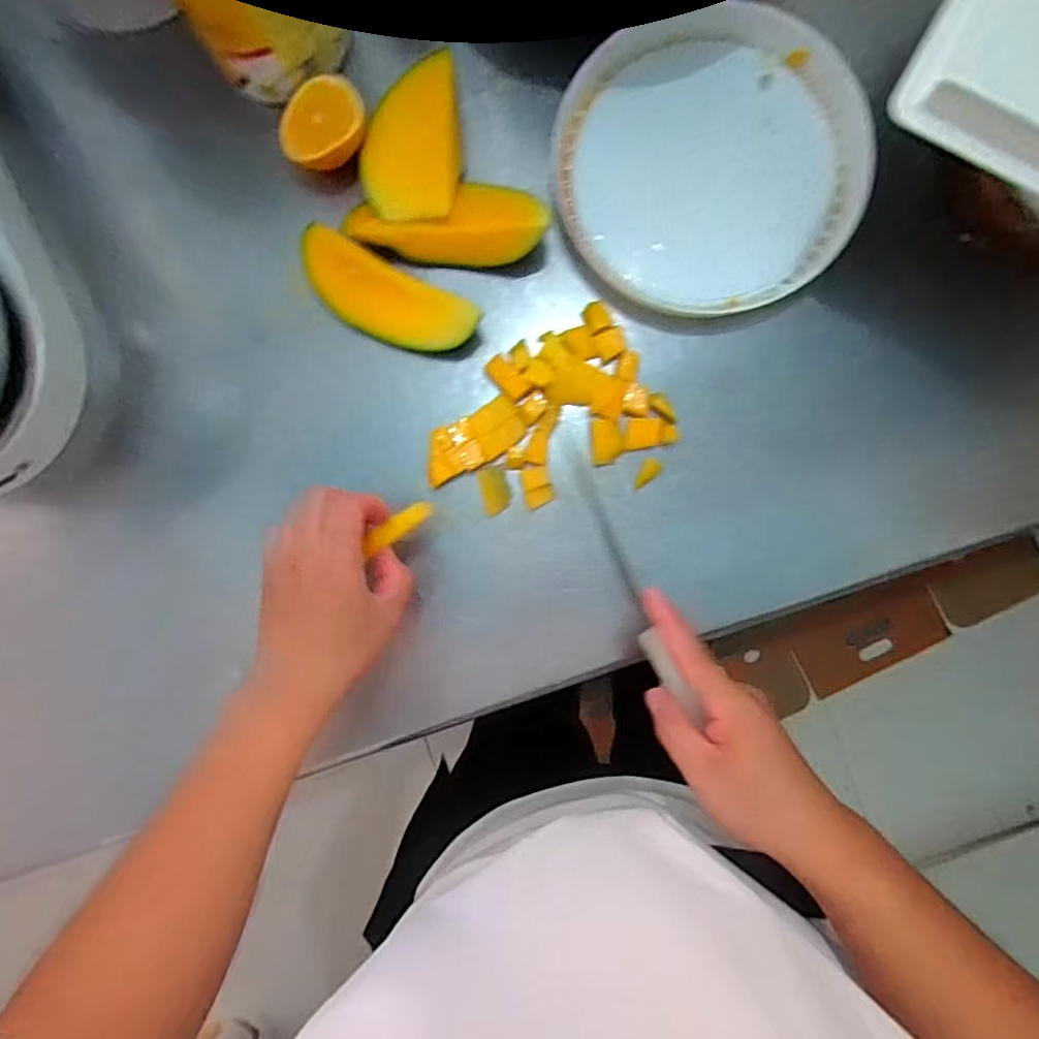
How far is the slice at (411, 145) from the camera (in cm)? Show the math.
Edge pixels: (425, 56), (436, 220)
Physical span ≈ 11.2 cm
Span in pixels = √((436 - 425)² + (220 - 56)²) = 164 px
Focal length ≈ 600 px
Depth = focal length × physical span / span in pixels = 600 × 11.2 / 164 = 41.0 cm
